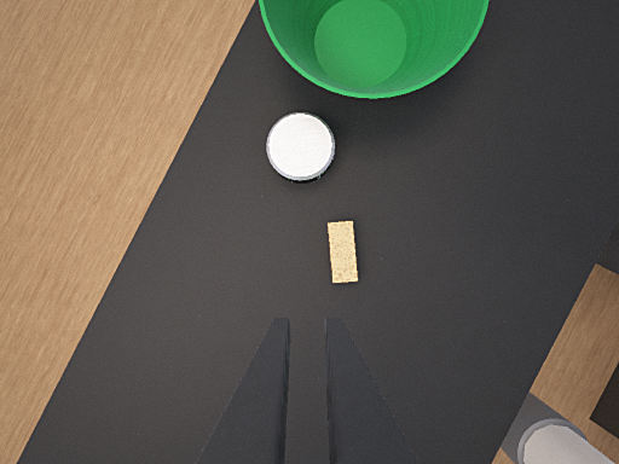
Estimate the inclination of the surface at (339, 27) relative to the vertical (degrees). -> 90 deg.
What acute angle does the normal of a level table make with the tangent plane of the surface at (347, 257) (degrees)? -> 90 deg.
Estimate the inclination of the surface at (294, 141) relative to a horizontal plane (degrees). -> 0 deg.
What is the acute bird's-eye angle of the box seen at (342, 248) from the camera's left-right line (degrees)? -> 85 deg.
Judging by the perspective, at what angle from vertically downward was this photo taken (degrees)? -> 2 deg.
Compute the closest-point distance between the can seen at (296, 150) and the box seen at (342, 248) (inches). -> 2 inches.
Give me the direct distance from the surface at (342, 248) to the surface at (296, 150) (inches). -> 5 inches.
